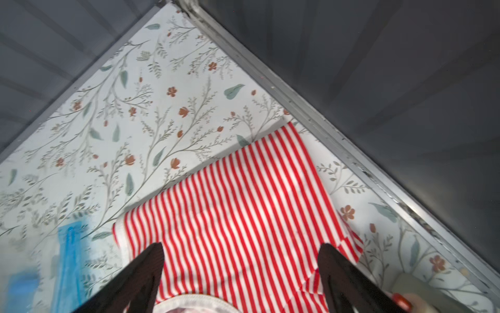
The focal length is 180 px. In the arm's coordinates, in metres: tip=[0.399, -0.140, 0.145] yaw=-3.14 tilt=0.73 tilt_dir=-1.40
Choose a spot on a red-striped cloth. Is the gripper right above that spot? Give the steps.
Red-striped cloth: pixel (242, 224)
Where the gripper would land: (258, 225)
Error right in the picture ≈ -0.020 m
Error up in the picture ≈ 0.001 m
Picture right, in the arm's axes = (cos(yaw), sin(yaw)) = (cos(-3.14), sin(-3.14)) = (-1.000, -0.002)
Picture up, in the arm's axes = (-sin(yaw), cos(yaw)) = (0.002, -1.000)
Move = error right × picture right + error up × picture up = -0.020 × (-1.000, -0.002) + 0.001 × (0.002, -1.000) = (0.020, -0.001) m
New position = tip + move = (0.399, -0.140) + (0.020, -0.001) = (0.419, -0.141) m
Length of the move = √(0.020² + (-0.001)²) = 0.02002 m
Lined up (within 0.02 m)? 0.02002 ≥ 0.02, so no
